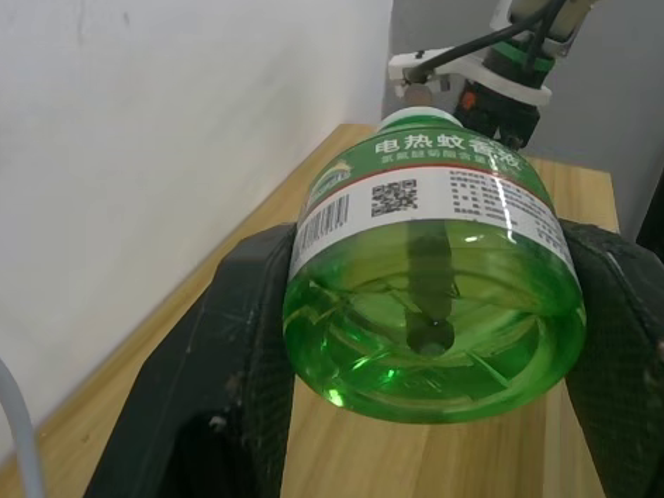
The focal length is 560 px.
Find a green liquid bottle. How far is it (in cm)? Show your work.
Position in the image: (435, 303)
Edge pixels: (291, 265), (571, 265)
Span in the image = 571 - 291 = 280 px
Actual span ≈ 3.8 cm
Depth = focal length × actual span / span in the image = 560 × 3.8 / 280 = 7.6 cm
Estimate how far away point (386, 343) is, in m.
0.079
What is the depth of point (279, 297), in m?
0.076
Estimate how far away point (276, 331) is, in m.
0.073
